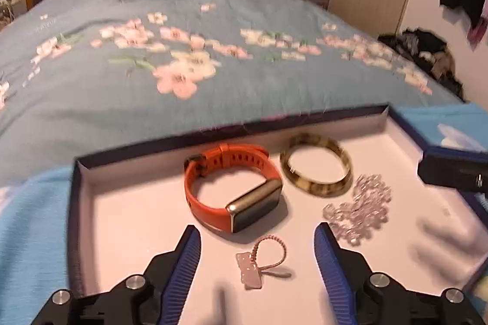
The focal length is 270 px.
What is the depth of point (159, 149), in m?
0.170
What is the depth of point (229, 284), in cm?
13.8
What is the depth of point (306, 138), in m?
0.219
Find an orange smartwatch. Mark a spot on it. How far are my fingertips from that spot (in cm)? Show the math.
Where the fingertips would meet: pixel (256, 231), depth ~ 13.1 cm
Orange smartwatch: pixel (243, 212), depth ~ 15.0 cm
Forward = object depth - fingertip depth = 15.0 - 13.1 = 1.9 cm
Right of the fingertips ~ -0.8 cm
Down from the fingertips ~ -0.6 cm
Total distance = sqrt(forward**2 + right**2 + down**2) = sqrt(1.9**2 + (-0.8)**2 + (-0.6)**2) = 2.1 cm
